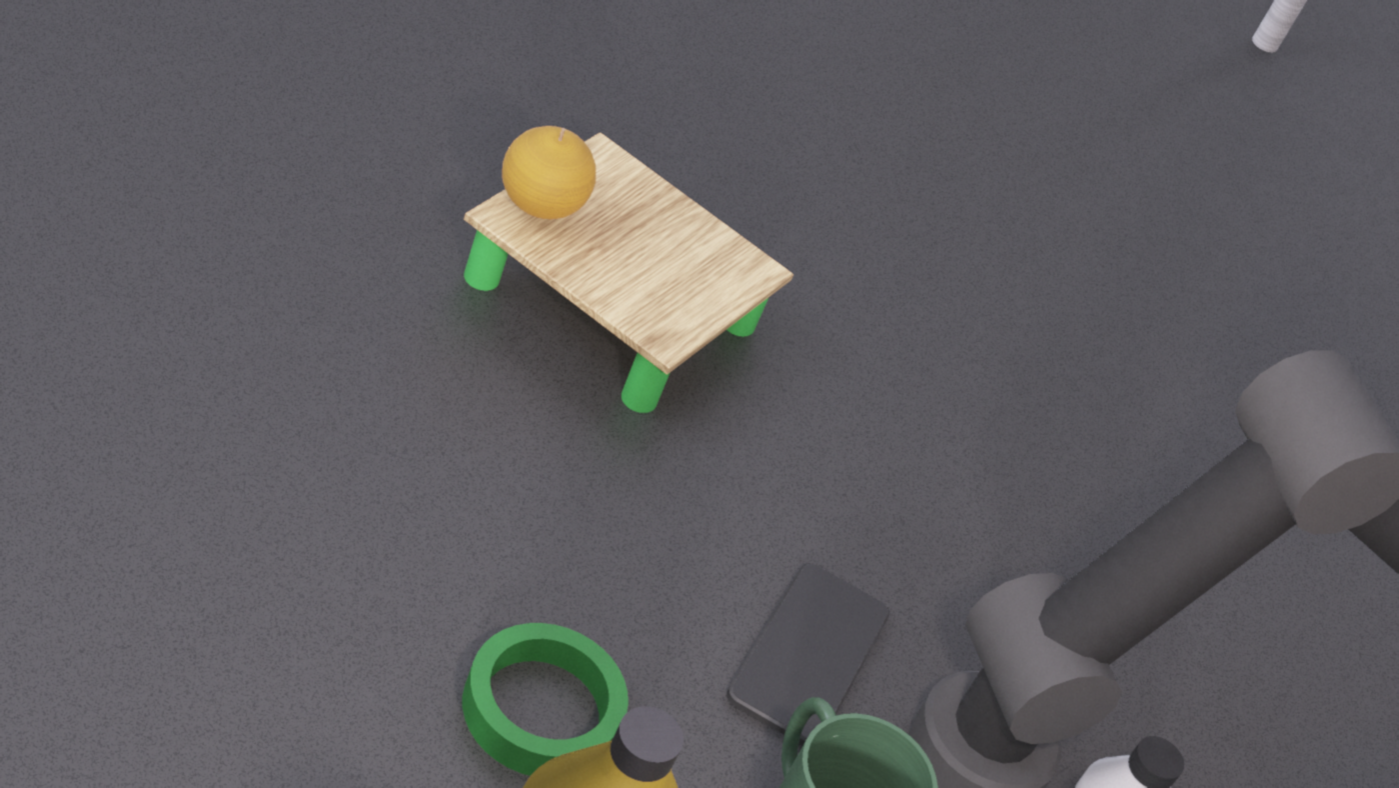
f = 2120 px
| nearest pick (the spot at pixel (675,312), the mug at (851,752)) | mug at (851,752) |
| farther object (the spot at pixel (569,93) | the spot at pixel (590,646)) | spot at pixel (569,93) |
| camera range to the spot at pixel (846,681) (centimeters) | 141 |
| straight-line distance the mug at (851,752) to the spot at pixel (590,646) (centimeters) | 18 |
| greater camera distance (the spot at pixel (687,165), the spot at pixel (559,416)) | spot at pixel (687,165) |
| the spot at pixel (32,26) z distance from camera (centimeters) | 164 |
| Distance (the spot at pixel (675,312), the spot at pixel (687,165)) (centimeters) | 26 |
